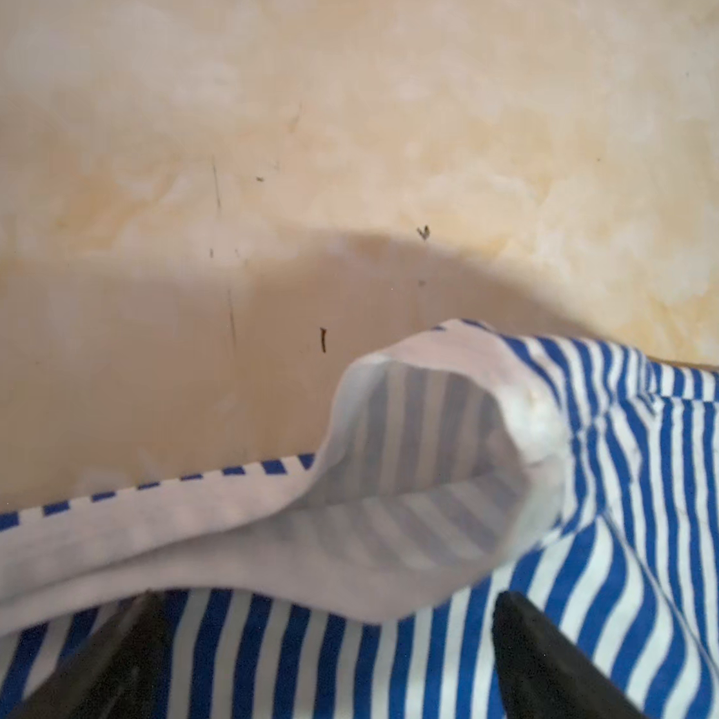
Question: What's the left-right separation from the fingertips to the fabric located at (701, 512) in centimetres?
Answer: right by 12.5 centimetres

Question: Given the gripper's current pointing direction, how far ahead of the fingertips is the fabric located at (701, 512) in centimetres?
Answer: 4.5 centimetres

